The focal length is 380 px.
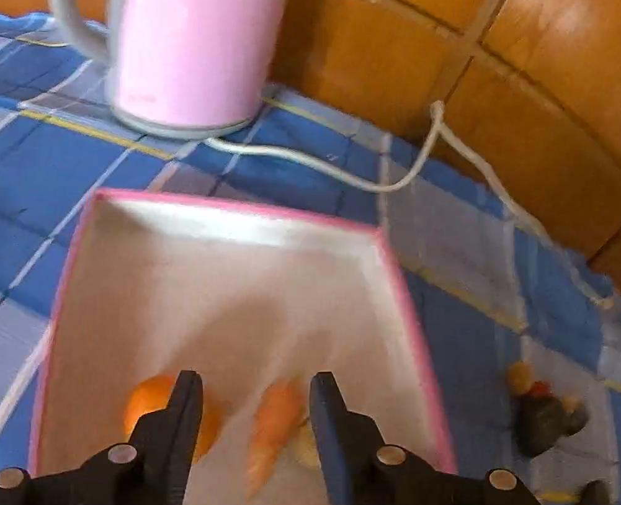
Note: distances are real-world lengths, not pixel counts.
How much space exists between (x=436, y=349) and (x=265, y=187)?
173 millimetres

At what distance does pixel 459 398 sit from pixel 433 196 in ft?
0.733

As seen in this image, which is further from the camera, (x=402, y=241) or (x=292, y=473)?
(x=402, y=241)

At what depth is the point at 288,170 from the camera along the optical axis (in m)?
0.311

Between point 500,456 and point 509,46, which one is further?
point 509,46

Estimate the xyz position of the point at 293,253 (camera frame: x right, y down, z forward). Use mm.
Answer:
(-11, 1, 248)

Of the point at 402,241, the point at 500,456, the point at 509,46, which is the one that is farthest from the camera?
the point at 509,46

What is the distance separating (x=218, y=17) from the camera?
9.00 inches

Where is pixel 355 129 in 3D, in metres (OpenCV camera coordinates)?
(0.053, -0.137, 0.410)

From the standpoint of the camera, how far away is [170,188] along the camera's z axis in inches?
9.87

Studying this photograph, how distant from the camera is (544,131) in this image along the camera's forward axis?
0.410 metres

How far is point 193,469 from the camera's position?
14.2 centimetres

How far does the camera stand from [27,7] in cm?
37.6

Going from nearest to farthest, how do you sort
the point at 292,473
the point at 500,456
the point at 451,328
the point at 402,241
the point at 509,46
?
the point at 292,473 → the point at 500,456 → the point at 451,328 → the point at 402,241 → the point at 509,46

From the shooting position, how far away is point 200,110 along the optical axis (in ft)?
0.911

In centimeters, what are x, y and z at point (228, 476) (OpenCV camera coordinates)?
(-3.4, 10.0, 14.6)

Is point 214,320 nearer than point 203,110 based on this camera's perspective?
Yes

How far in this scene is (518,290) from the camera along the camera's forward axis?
1.172ft

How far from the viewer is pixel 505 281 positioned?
0.354m

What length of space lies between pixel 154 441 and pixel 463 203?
410 mm

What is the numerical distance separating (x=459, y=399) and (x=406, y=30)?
37.6cm

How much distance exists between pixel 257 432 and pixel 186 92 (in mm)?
241

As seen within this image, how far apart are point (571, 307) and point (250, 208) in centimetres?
39.1
